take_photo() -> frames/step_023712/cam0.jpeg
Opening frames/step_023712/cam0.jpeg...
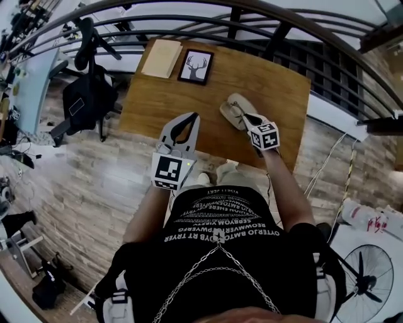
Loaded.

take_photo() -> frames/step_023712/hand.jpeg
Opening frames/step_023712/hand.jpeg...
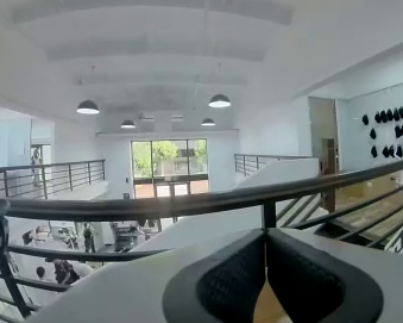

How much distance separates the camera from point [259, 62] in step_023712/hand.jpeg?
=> 4.02 m.
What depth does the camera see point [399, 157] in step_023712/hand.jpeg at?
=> 2.07 m.
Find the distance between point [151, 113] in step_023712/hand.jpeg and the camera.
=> 6.30 m.
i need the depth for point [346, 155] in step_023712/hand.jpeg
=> 3.39 m.
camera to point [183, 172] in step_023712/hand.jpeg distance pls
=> 7.10 m.
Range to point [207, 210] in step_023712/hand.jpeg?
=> 0.72 m.
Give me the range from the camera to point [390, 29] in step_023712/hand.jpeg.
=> 0.84 m.
